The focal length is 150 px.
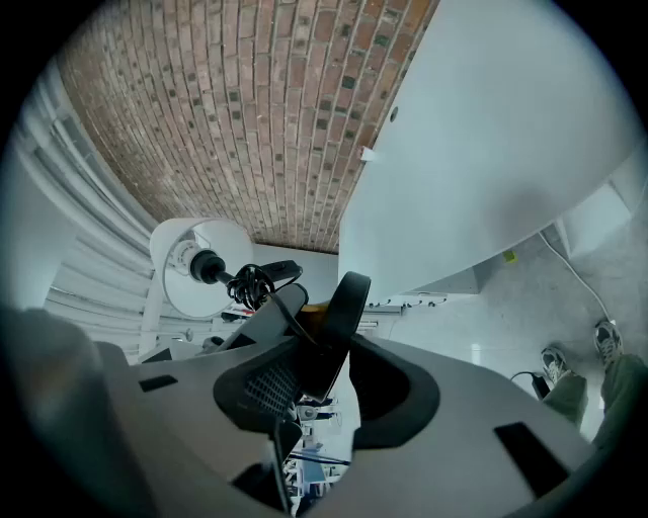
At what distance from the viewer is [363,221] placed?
0.62 meters

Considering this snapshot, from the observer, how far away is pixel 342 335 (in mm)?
102

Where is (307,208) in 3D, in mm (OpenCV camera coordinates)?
(-120, -323, 964)

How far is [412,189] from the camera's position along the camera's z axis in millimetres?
314

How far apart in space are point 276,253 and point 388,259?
106.6 centimetres

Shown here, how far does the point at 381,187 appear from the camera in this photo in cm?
47.9

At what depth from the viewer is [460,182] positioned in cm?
18.7

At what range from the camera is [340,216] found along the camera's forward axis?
100.3cm

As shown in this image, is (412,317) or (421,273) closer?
(421,273)

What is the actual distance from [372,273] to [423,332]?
830 millimetres

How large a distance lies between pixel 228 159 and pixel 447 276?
97.1 cm

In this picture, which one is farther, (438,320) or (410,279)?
(438,320)

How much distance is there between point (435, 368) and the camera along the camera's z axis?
0.174 feet

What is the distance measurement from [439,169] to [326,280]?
3.679 ft

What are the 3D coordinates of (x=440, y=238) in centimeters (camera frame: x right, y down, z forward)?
(20.4, -3.6, 23.2)

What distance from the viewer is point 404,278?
0.32 m

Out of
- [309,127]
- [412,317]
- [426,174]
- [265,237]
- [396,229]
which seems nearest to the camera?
[426,174]

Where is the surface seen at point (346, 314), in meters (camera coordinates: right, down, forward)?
(0.015, 0.041, 0.107)

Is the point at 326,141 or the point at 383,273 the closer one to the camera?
the point at 383,273

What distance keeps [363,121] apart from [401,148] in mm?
253

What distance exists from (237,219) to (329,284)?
2.997ft

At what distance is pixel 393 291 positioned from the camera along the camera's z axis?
14.28 inches

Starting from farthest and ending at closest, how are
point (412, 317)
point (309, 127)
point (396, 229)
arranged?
1. point (412, 317)
2. point (309, 127)
3. point (396, 229)
